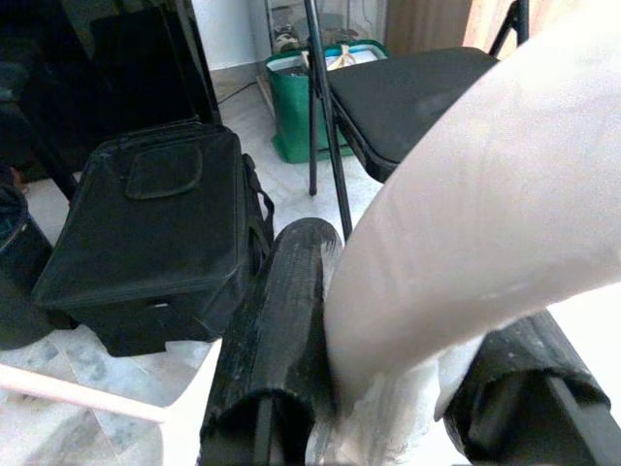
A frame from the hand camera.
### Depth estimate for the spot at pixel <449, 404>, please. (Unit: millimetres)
66

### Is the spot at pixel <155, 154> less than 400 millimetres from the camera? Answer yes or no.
No.

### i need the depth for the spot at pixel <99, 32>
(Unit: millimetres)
927

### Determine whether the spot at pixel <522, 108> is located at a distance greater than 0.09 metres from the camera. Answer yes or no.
No.

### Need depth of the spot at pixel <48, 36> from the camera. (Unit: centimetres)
89.8

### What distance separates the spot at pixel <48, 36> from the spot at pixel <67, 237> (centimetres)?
48.9

